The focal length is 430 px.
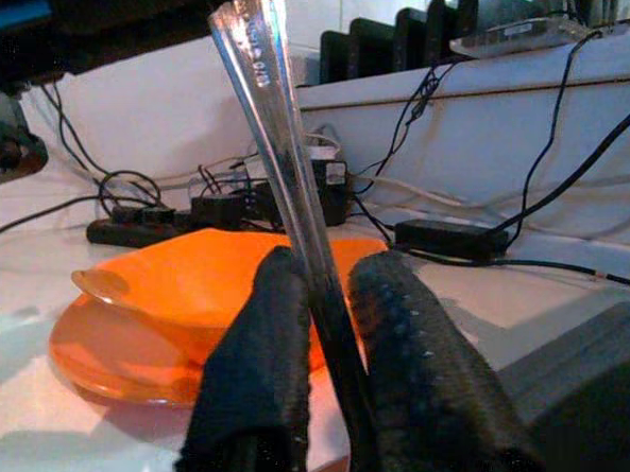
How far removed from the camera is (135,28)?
3.22 inches

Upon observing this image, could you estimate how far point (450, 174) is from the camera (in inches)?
22.25

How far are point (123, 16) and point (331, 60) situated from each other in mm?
780

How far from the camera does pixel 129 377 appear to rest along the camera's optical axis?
245mm

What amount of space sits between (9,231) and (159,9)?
0.702 meters

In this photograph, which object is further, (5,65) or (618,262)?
(618,262)

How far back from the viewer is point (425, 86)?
53.6cm

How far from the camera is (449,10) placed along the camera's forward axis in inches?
24.33

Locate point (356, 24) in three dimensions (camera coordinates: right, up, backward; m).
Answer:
(0.071, 0.363, -0.728)

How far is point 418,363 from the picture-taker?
0.201 feet

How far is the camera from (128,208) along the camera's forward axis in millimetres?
597

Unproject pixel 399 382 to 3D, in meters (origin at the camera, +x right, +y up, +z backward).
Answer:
(0.012, -0.021, -0.061)

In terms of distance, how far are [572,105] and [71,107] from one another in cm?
67.0

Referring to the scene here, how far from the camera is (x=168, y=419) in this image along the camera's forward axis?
22.3 centimetres

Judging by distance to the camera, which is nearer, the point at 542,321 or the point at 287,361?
the point at 287,361

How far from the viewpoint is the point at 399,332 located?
67 millimetres

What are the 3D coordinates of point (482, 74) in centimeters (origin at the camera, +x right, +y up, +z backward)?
(19.8, 19.0, -50.2)

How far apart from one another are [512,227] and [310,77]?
0.541 meters

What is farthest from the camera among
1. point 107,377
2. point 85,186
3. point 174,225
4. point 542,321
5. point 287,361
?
point 85,186

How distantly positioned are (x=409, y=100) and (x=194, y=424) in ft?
1.923

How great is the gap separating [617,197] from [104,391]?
0.472 metres

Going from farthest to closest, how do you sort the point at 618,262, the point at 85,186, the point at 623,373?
the point at 85,186, the point at 618,262, the point at 623,373
